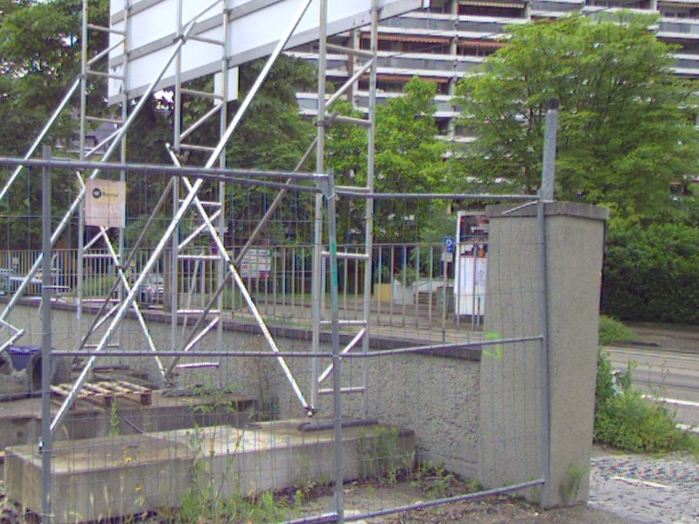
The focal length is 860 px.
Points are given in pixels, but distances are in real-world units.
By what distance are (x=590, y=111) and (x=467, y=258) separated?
24088mm

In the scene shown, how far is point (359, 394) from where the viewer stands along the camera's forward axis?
7240 millimetres

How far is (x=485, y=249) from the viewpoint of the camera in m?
6.26

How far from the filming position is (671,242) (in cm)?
3548

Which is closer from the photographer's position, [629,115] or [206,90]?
[206,90]

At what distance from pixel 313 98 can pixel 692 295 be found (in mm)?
27780

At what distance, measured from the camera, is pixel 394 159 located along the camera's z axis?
50592mm

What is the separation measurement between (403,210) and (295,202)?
20084 mm

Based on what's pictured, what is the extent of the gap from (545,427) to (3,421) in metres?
3.96

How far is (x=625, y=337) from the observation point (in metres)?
25.2

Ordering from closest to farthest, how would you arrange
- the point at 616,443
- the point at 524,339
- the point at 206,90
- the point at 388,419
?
the point at 524,339
the point at 388,419
the point at 206,90
the point at 616,443

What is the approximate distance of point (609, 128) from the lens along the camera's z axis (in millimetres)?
29182

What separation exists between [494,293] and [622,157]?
77.9 feet

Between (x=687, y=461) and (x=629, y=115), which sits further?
(x=629, y=115)

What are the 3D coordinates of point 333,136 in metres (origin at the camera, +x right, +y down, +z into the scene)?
(-1.15, -7.22, 52.97)

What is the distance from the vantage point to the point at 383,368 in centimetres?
710

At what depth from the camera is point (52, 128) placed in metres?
23.7

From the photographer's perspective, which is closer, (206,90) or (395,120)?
(206,90)

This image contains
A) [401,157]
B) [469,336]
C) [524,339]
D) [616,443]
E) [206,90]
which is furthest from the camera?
[401,157]

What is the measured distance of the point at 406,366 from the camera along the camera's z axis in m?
6.89

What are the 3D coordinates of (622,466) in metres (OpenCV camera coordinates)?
(2.24, 1.67, 7.82)

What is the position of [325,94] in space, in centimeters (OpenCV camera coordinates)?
(-21, -120, 652)

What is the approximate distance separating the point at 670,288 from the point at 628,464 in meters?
25.8
